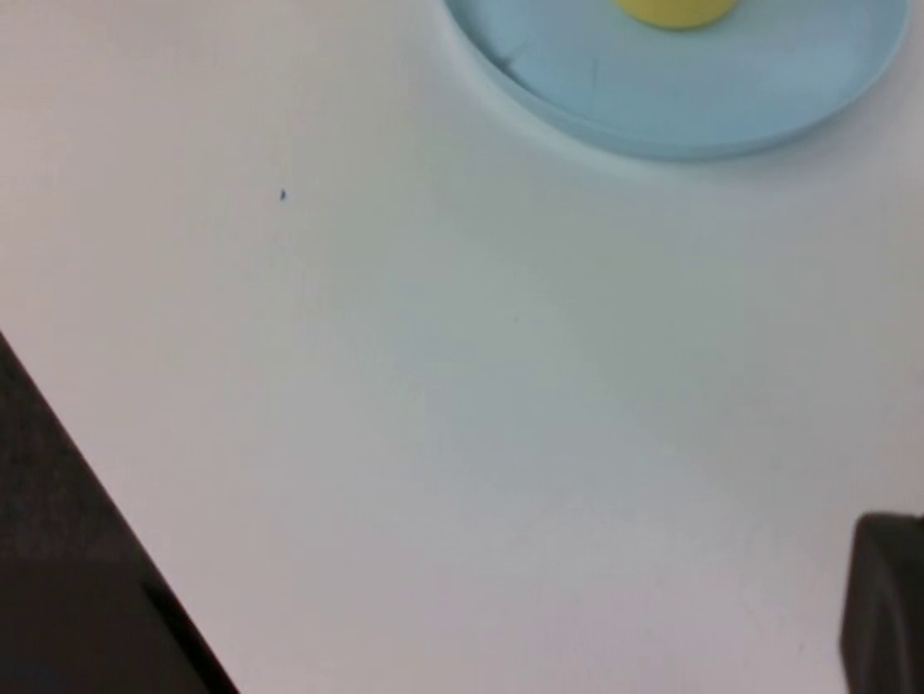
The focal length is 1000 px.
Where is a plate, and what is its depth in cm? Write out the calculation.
Location: (735, 87)
Endpoints: (458, 28), (906, 28)
Size in pixels = 906 - 458 = 448 px
Real size ≈ 16.7 cm
Distance = focal length * real size / size in pixels = 1000 * 16.7 / 448 = 37.3 cm
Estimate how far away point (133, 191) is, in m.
0.34
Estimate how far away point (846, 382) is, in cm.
31.9
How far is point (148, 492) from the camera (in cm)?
29.4
